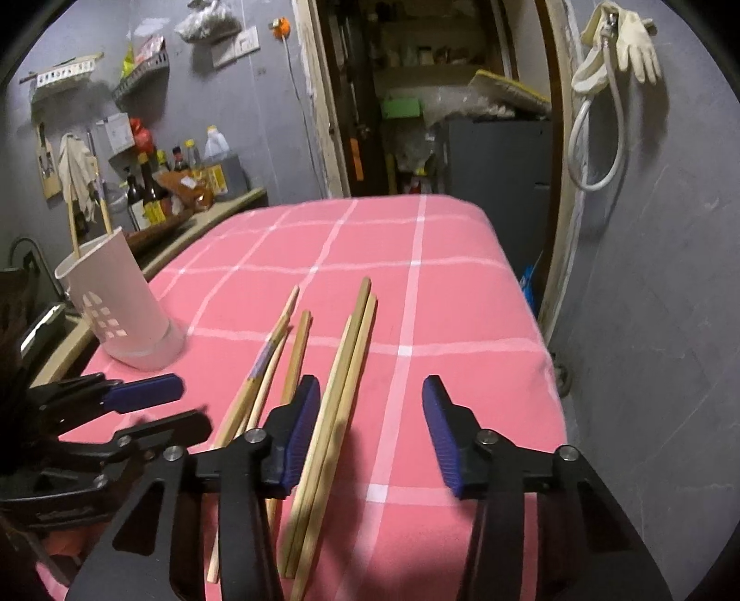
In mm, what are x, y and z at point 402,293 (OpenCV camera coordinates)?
(30, -13, 242)

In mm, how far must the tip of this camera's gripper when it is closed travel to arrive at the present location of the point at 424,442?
46

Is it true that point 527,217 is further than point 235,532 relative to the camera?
Yes

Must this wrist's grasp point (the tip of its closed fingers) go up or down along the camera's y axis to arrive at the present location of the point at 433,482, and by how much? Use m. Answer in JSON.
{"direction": "down", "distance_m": 0.048}

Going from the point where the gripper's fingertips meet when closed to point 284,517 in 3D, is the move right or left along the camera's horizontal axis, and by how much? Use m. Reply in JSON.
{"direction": "left", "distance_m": 0.042}

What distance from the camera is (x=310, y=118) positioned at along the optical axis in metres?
0.66

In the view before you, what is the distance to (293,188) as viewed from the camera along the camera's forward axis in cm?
80.1

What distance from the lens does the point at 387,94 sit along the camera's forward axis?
1548 millimetres

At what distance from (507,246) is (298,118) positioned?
0.98m

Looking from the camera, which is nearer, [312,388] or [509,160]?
[312,388]

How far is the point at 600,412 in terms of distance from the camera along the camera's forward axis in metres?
0.61

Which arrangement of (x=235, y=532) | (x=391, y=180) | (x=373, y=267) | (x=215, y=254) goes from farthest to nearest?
1. (x=391, y=180)
2. (x=215, y=254)
3. (x=373, y=267)
4. (x=235, y=532)

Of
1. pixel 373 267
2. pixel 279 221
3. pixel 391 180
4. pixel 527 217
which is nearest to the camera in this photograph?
pixel 373 267

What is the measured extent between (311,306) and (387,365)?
3.86 inches

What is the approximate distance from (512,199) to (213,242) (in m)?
1.09

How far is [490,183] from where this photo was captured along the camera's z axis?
38.68 inches

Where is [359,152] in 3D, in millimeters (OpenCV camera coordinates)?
(-42, -793, 1291)

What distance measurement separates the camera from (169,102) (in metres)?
0.62

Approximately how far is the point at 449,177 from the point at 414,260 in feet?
3.17

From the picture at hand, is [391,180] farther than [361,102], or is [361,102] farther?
[391,180]

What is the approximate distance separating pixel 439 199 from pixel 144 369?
45.1cm

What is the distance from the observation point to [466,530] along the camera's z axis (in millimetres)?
92

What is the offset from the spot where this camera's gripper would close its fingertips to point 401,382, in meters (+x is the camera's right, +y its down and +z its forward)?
(0.020, 0.010, 0.045)

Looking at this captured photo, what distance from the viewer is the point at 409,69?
1393 millimetres

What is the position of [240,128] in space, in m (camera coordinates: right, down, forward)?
(-0.393, -0.557, 0.688)

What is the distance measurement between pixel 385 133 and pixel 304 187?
1287 millimetres

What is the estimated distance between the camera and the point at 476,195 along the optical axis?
102.7 centimetres
